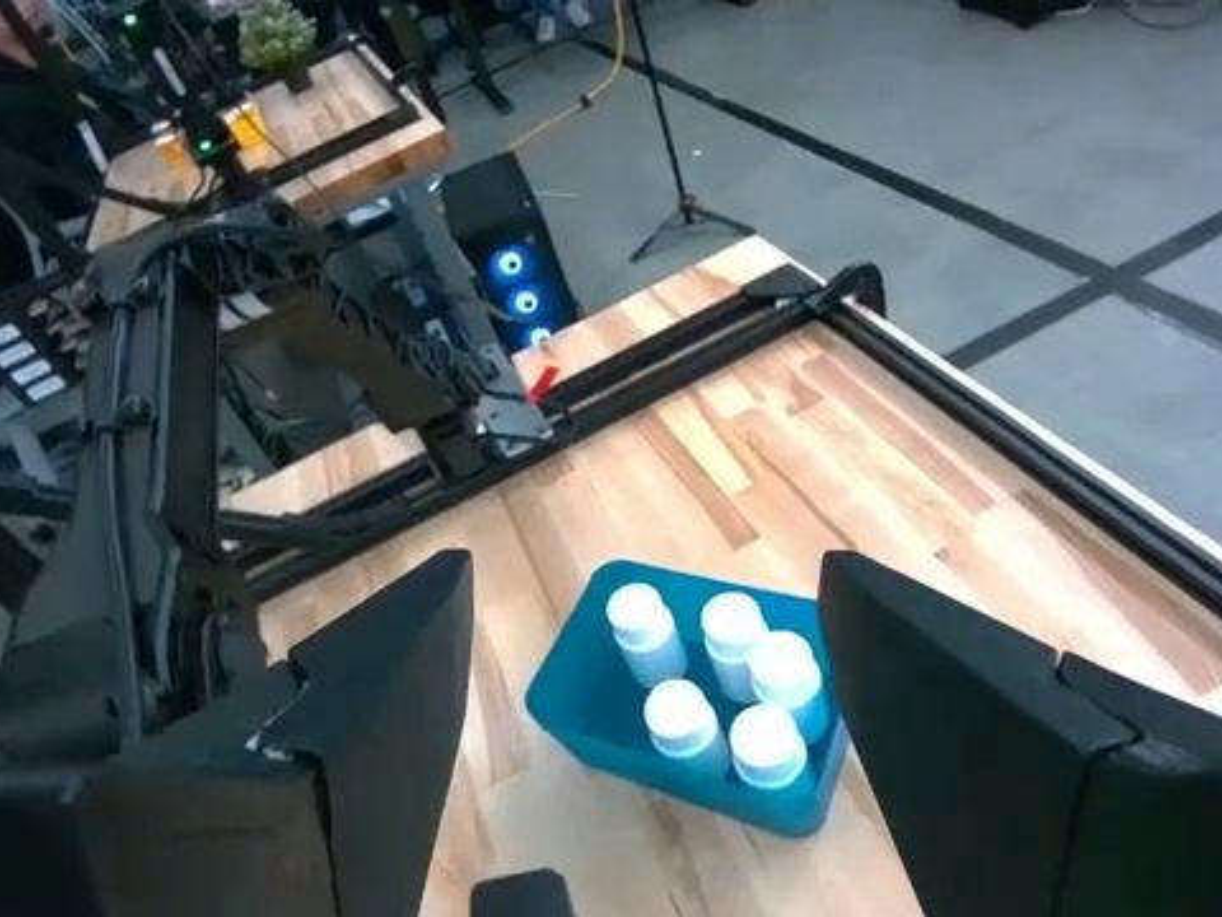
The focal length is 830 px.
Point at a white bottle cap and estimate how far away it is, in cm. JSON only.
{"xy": [770, 747], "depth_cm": 43.8}
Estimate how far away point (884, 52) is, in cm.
338.4
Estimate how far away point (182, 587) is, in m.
0.268
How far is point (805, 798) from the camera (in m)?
0.428
